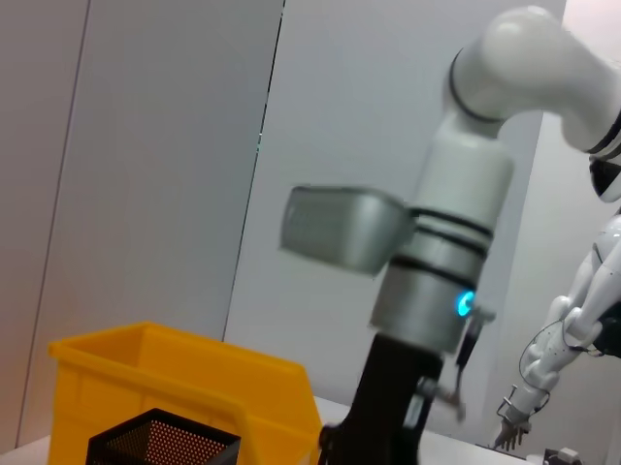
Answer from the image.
Determine the distance from the spot at (191, 416) to the spot at (67, 170).
a. 149 mm
b. 425 mm
c. 252 mm
d. 718 mm
c
Could you check which is nearer to the camera, the spot at (514, 403) or the spot at (83, 260)?
a. the spot at (83, 260)
b. the spot at (514, 403)
a
The spot at (96, 135) vs the spot at (210, 209), which is nearer the lens?
a. the spot at (96, 135)
b. the spot at (210, 209)
a
Could you estimate how far the spot at (191, 416) is from the camera?
a. 826 mm
b. 459 mm
b
Looking at this photo, what's the depth of the spot at (67, 170)?
a. 543 mm
b. 801 mm
a
Tell me how far it is between the spot at (73, 39) and the spot at (210, 209).
a. 325 mm
b. 213 mm
a
